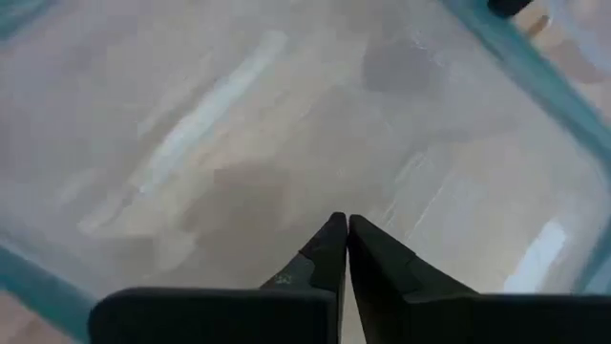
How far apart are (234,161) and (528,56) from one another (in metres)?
0.21

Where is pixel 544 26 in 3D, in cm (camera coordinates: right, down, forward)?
(16.4, -10.3, 21.2)

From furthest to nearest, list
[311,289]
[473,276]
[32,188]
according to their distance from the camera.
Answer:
1. [473,276]
2. [32,188]
3. [311,289]

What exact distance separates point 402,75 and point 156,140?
14.7 centimetres

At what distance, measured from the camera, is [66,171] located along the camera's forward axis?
15.1 centimetres

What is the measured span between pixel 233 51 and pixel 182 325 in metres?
0.16

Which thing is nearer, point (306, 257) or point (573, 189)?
point (306, 257)

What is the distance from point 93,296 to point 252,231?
0.08m

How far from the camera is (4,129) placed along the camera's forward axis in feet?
0.49

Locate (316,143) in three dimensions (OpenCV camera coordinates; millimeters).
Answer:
(5, -18, 176)

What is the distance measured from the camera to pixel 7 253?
14.4cm

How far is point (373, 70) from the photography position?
0.610 ft

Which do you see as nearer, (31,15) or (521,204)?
(31,15)

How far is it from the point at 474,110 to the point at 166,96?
0.18 meters

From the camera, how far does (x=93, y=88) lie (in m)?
0.16

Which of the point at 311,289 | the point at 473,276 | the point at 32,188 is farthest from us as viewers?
the point at 473,276

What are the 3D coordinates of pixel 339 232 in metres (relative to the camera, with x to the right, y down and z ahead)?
(0.009, 0.017, 0.089)

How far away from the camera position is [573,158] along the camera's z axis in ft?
0.68

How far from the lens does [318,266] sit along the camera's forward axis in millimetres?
68

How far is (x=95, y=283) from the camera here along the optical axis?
15.0cm

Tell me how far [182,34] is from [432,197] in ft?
0.56

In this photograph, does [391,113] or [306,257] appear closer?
[306,257]

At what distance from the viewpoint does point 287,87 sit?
175 mm
